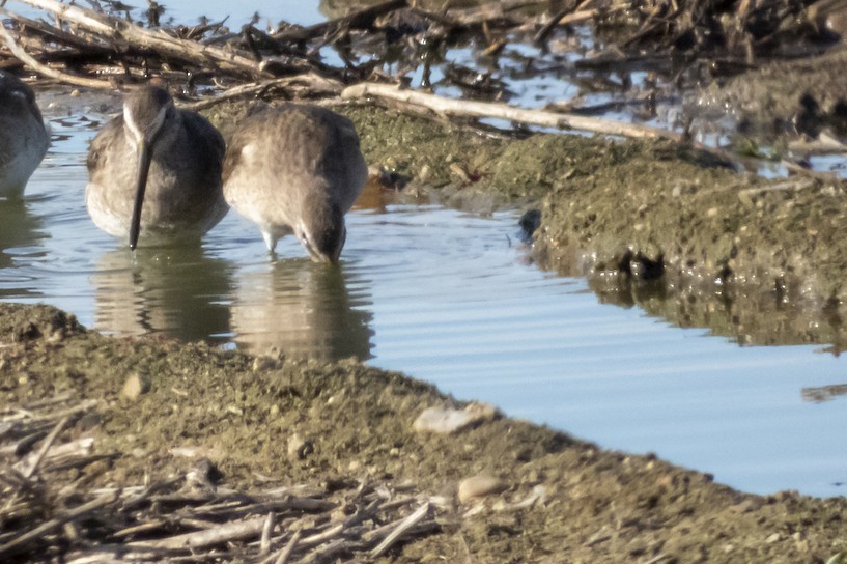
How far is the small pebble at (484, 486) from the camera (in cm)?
856.2
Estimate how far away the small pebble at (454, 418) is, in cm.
939.1
